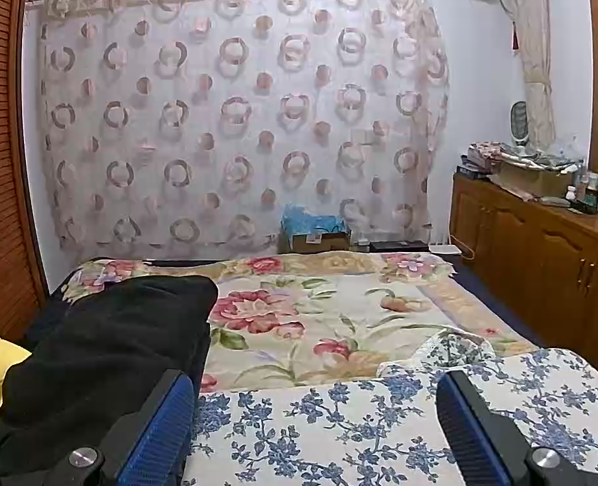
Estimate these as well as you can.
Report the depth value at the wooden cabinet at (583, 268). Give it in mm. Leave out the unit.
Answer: 1174
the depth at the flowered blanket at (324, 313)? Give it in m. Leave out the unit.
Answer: 1.048
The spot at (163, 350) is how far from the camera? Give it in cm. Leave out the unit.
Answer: 26.3
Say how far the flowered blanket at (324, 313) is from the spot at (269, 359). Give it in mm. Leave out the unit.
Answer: 245
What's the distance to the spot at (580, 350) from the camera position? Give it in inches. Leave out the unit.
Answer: 46.1
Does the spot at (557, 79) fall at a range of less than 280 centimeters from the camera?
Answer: yes
